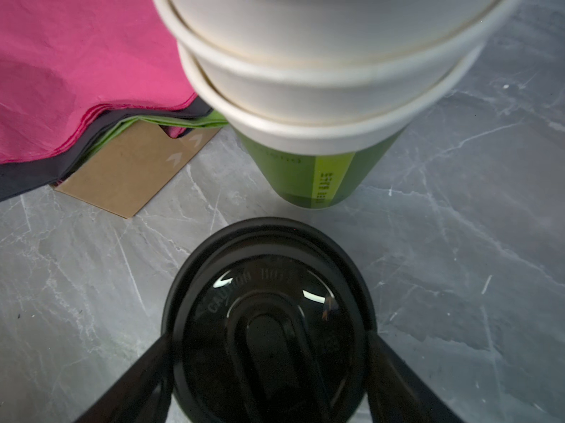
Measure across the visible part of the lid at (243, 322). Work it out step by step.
Physical span: about 8.3 cm
Edge pixels: (163, 322), (374, 322)
Span in pixels = 374 - 163 = 211 px
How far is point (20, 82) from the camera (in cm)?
16.5
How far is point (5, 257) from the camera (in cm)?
19.5
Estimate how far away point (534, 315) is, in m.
0.131
